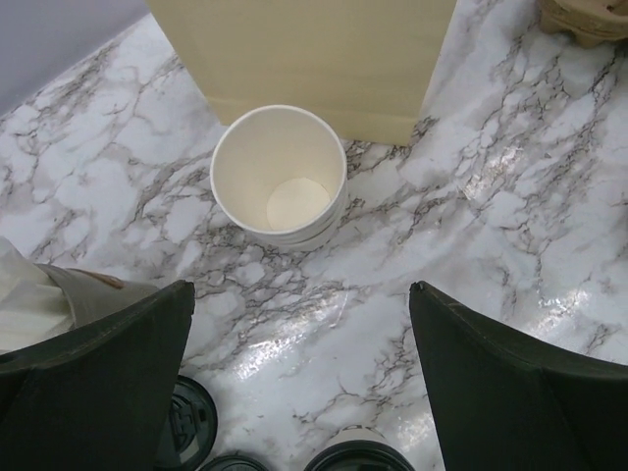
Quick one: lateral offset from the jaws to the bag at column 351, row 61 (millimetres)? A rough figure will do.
34 millimetres to the right
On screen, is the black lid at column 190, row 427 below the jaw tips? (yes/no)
yes
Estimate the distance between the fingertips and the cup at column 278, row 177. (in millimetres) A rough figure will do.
206 millimetres
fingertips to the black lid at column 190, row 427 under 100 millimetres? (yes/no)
no
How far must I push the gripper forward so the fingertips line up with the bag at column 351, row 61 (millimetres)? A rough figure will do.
213 millimetres
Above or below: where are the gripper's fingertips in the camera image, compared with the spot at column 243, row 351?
above
